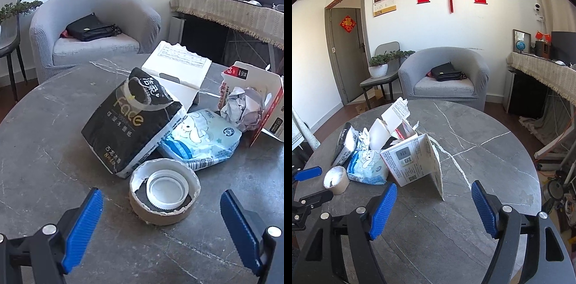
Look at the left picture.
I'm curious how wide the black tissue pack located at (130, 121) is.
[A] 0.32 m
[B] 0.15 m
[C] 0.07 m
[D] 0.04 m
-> [C]
